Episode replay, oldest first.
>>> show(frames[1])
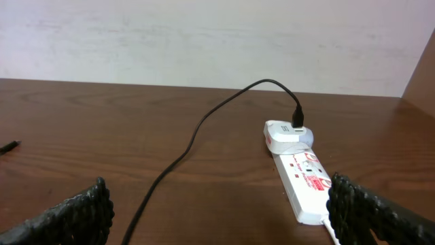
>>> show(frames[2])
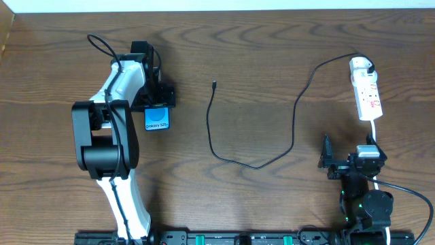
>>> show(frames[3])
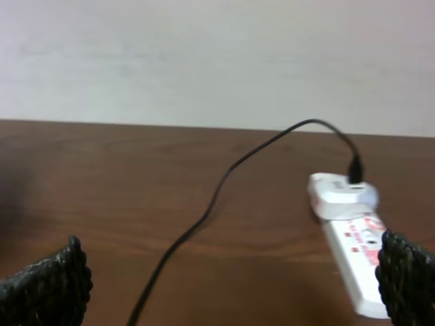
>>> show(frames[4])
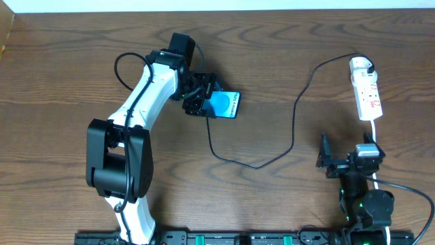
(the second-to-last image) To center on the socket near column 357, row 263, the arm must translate right.
